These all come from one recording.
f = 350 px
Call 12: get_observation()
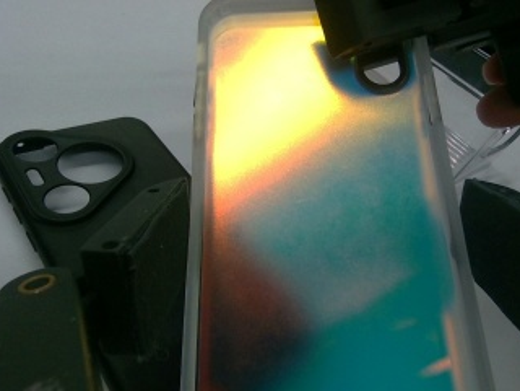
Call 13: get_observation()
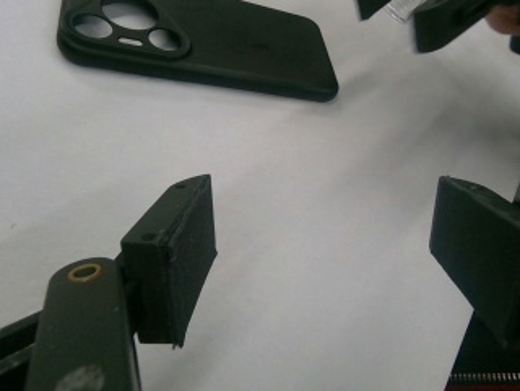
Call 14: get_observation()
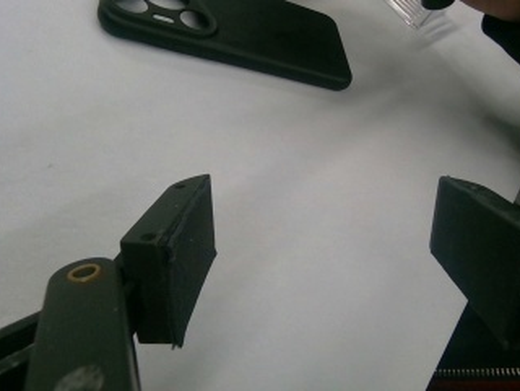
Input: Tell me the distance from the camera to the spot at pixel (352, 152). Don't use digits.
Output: Two hundred twenty-seven millimetres
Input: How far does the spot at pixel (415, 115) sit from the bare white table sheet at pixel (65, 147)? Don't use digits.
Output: Two hundred forty-two millimetres
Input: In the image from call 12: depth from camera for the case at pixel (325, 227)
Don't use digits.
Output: Eighty-seven millimetres
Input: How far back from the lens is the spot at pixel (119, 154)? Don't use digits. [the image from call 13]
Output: One hundred seventy-one millimetres
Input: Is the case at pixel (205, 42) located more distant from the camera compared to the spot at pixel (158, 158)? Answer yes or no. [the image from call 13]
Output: Yes
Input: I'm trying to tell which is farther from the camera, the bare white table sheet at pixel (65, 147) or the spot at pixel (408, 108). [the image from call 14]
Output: The spot at pixel (408, 108)
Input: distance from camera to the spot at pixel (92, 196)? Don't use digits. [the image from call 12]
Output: One hundred sixty-seven millimetres
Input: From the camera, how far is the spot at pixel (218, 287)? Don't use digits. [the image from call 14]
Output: One hundred fifty-five millimetres
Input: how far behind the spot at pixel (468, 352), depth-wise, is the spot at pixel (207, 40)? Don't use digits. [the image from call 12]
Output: Thirty-two millimetres
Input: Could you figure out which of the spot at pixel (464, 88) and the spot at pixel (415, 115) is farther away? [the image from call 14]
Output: The spot at pixel (464, 88)
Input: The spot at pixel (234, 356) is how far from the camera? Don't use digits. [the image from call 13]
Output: One hundred forty-five millimetres
